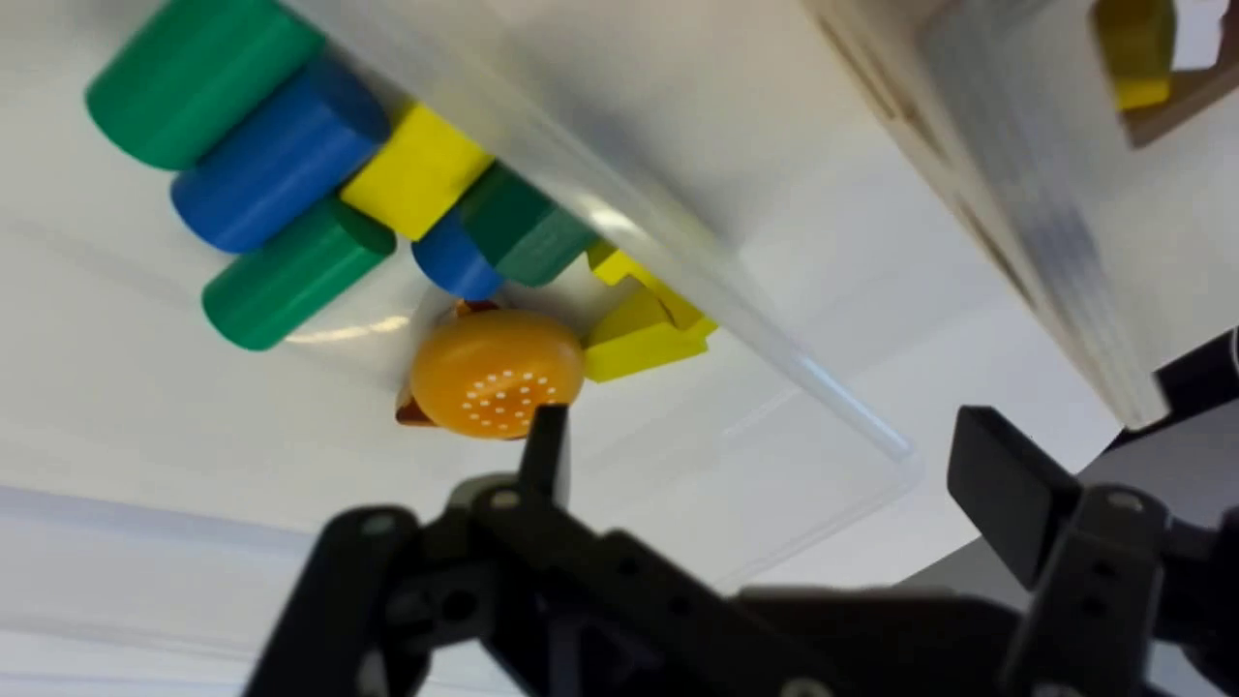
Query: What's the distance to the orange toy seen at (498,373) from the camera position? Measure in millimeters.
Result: 260
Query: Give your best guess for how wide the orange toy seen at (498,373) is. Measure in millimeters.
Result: 66
